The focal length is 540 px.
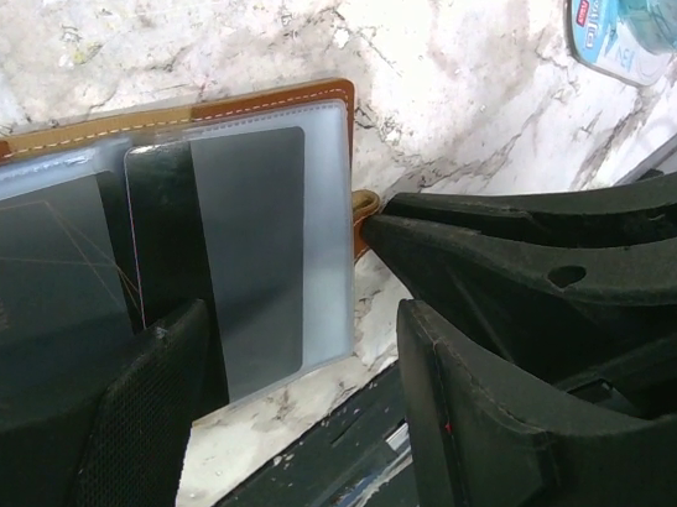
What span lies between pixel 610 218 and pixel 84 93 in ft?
0.467

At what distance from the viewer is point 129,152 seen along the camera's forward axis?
12.6cm

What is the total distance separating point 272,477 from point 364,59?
16.8 centimetres

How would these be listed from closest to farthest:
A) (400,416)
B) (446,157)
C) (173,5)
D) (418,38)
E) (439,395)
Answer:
(439,395) → (173,5) → (418,38) → (446,157) → (400,416)

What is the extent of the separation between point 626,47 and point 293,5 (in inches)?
9.87

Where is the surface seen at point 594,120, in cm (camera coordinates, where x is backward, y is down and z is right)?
(-32.5, -8.1, 15.5)

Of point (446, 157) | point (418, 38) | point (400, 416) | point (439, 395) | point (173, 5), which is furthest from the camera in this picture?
point (400, 416)

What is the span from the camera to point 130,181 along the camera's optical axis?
129 mm

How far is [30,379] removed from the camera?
0.414 ft

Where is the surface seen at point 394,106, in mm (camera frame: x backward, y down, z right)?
(-197, -54, 20)

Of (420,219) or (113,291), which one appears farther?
(420,219)

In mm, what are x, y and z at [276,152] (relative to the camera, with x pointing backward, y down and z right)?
(-157, -30, -18)

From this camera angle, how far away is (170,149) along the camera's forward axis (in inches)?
5.26

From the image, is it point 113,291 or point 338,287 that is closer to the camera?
point 113,291

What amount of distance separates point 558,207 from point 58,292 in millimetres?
142

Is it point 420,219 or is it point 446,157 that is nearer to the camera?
point 420,219

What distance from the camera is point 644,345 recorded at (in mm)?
126

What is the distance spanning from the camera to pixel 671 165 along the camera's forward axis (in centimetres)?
46.7

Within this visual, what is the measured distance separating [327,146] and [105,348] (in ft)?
0.287

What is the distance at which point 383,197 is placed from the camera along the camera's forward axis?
0.689ft

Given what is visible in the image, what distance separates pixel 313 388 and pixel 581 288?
0.123 metres

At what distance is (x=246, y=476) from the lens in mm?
212

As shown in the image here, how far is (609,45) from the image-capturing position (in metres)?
0.298
